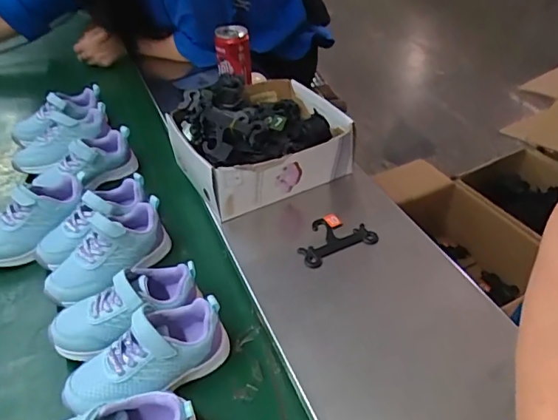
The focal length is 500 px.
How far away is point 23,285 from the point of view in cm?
62.1

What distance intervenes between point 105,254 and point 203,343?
18.4cm

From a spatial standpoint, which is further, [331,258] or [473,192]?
[473,192]

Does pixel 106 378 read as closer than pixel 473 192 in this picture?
Yes

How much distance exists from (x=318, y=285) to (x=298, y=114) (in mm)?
303

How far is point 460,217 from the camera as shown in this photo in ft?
4.986

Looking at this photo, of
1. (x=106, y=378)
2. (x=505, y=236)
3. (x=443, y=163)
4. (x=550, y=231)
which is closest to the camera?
(x=550, y=231)

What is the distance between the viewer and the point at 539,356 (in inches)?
11.93

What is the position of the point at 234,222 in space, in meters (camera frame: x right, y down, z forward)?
(-0.062, 0.018, 0.683)

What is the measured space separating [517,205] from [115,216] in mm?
1329

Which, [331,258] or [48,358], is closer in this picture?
[48,358]

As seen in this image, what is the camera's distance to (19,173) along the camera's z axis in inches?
31.67

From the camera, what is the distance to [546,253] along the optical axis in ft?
1.062

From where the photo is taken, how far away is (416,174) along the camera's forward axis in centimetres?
153.1

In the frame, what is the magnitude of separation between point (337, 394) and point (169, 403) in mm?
315

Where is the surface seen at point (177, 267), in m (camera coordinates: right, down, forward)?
(-0.116, 0.065, 0.564)

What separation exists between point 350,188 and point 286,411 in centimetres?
36.4

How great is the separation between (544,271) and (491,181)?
4.443ft

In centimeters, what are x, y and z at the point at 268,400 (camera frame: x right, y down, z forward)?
(-1.1, 18.9, 49.3)

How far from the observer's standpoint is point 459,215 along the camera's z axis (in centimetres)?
152.0

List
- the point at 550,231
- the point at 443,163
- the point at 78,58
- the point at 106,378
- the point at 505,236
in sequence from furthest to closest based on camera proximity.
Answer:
the point at 443,163 > the point at 505,236 > the point at 78,58 > the point at 106,378 > the point at 550,231

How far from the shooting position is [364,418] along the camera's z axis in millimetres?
674

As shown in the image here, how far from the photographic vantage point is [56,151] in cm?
78.5
